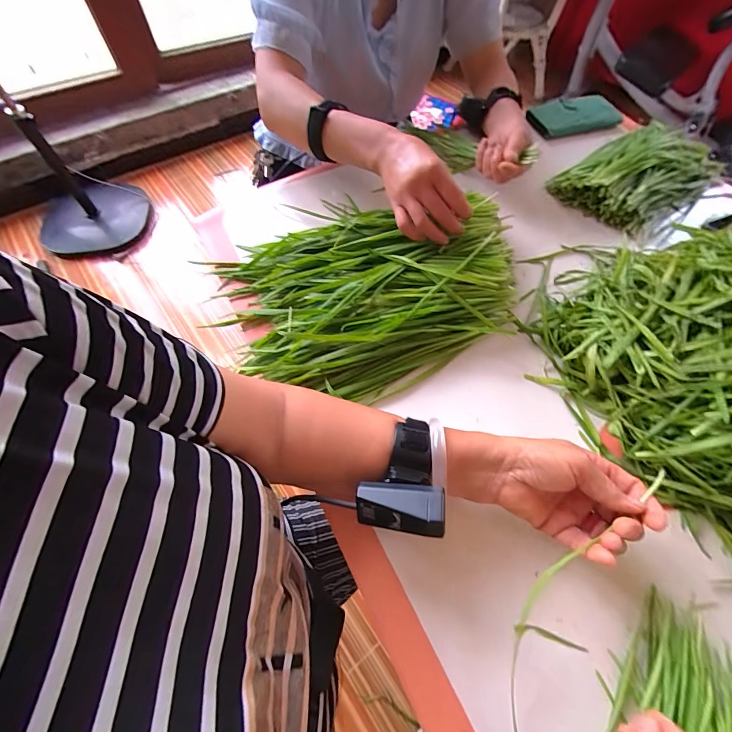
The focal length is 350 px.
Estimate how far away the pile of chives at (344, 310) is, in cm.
41.8
